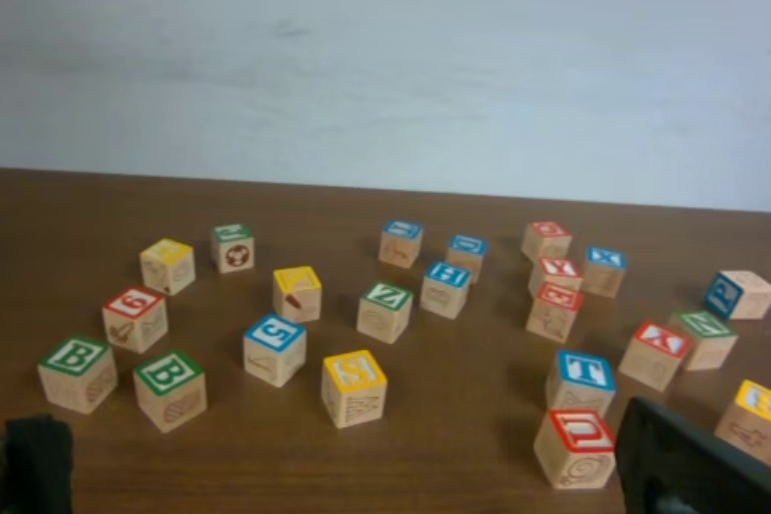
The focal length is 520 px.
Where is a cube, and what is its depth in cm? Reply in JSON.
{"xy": [169, 376], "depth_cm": 29.8}
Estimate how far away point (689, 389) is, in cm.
35.6
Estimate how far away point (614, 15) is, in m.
0.527
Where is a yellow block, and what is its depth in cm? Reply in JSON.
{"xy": [757, 399], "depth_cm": 30.9}
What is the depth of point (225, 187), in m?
0.607
